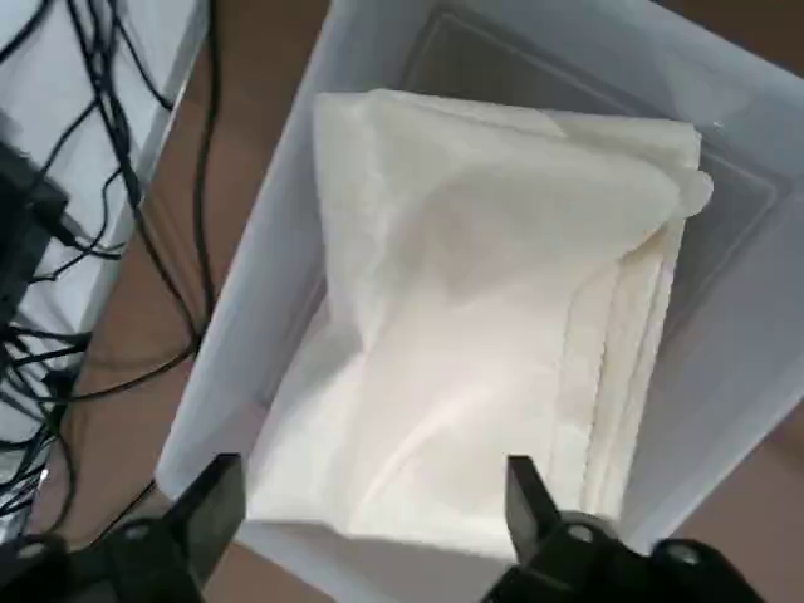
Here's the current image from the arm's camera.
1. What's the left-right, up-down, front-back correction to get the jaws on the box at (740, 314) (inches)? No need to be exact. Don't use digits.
right: seven inches, up: one inch, forward: four inches
